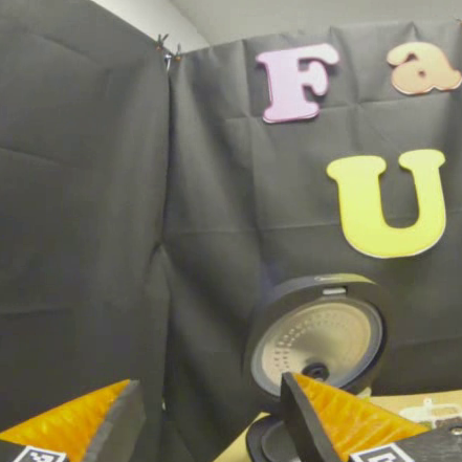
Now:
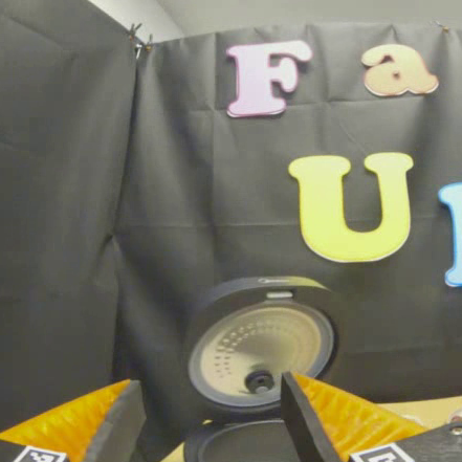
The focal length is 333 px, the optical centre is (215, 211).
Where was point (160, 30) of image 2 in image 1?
[187, 40]
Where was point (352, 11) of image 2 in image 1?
[369, 7]
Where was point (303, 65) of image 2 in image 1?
[331, 68]
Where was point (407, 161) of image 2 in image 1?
[438, 157]
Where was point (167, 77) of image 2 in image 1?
[200, 86]
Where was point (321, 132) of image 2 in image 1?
[355, 133]
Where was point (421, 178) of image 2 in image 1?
[454, 173]
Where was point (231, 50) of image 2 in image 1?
[260, 57]
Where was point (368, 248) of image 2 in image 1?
[408, 243]
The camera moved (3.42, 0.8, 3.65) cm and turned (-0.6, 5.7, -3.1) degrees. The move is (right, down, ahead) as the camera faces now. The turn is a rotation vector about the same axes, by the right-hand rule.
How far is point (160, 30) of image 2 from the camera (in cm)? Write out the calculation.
Same point in image 1: (187, 40)
Lens distortion: too large to triangulate
Estimated depth ≈ 252.5 cm
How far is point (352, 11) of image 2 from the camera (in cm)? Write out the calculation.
Same point in image 1: (369, 7)
Lens distortion: too large to triangulate
Estimated depth ≈ 219.5 cm
